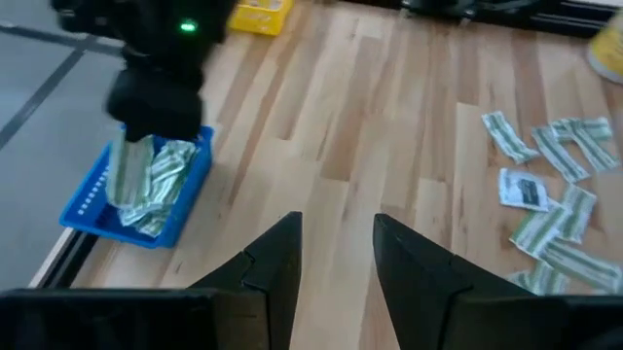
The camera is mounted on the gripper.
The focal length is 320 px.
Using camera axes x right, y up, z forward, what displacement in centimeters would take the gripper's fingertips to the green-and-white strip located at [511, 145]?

[26.5, 6.4, 32.5]

